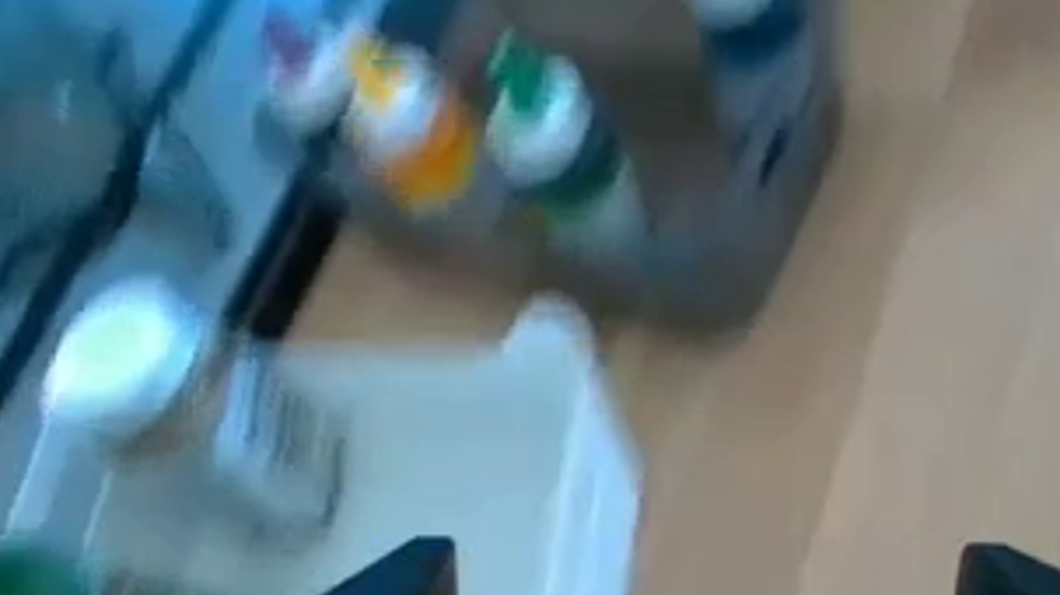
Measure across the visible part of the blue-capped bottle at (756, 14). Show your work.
Physical span ≈ 3.6 cm
Opposite edges: (702, 30), (806, 0)
Apparent span = √((806 - 702)² + (30 - 0)²) = 108 px
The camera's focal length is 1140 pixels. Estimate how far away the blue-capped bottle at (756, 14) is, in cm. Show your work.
Depth = focal length · physical span / apparent span = 1140 · 3.6 / 108 = 38.0 cm
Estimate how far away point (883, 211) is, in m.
0.416
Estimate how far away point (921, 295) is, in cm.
39.6
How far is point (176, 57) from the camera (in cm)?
202.6
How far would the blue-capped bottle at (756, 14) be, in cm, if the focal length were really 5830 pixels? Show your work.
Depth = focal length · physical span / apparent span = 5830 · 3.6 / 108 = 194.3 cm
